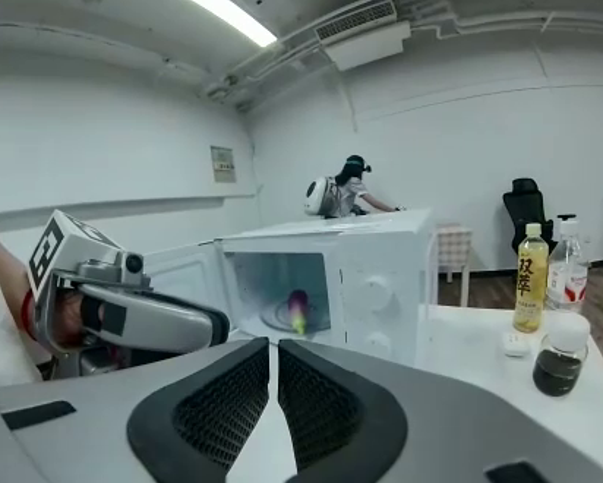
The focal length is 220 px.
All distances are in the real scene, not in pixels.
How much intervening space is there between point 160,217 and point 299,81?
105.49 inches

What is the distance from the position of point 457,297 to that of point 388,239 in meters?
2.358

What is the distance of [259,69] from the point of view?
2.412m

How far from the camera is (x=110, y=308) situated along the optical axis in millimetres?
107

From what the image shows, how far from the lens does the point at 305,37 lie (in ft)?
6.853

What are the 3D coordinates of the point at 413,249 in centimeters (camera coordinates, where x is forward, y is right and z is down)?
(22.7, 12.0, 0.9)

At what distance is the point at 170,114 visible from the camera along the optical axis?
218.2 centimetres

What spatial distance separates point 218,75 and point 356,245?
312.4 centimetres

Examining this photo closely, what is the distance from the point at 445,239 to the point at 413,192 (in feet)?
3.656

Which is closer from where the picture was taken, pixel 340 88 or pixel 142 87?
pixel 142 87

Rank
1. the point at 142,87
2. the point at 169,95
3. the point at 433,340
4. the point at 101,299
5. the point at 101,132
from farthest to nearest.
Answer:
1. the point at 169,95
2. the point at 142,87
3. the point at 101,132
4. the point at 433,340
5. the point at 101,299

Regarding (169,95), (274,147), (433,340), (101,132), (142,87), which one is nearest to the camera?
(433,340)

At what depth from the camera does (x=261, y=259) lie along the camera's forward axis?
0.627 m

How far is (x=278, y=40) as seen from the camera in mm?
1730

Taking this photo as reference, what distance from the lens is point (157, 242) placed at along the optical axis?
2196 millimetres

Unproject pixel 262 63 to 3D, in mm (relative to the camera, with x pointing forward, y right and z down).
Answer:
(2376, -452, -2345)

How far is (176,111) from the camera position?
224.3cm

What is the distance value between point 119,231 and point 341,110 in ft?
10.119

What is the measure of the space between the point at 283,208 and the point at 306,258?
2.779 m

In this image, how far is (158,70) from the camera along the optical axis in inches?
73.55

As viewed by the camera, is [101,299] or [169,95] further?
[169,95]

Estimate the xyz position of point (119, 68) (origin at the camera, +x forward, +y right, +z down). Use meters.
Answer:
(1.549, -1.984, -1.954)

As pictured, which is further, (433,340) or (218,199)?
(218,199)
